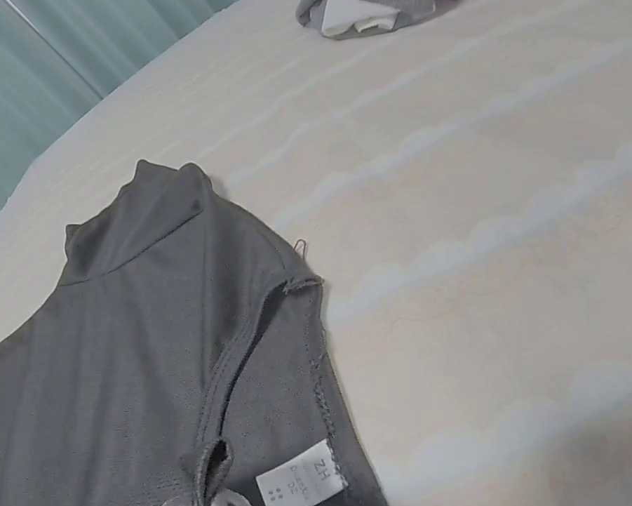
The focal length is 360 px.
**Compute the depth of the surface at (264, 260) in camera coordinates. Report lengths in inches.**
I'd say 7.8 in.

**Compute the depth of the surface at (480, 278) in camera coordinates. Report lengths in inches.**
I'd say 6.1 in.

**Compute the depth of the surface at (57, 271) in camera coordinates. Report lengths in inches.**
I'd say 13.7 in.

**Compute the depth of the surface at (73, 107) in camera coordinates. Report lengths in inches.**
I'd say 53.0 in.

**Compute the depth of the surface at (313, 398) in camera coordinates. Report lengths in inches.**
I'd say 5.6 in.

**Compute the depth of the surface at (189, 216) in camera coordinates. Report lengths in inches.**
I'd say 10.6 in.

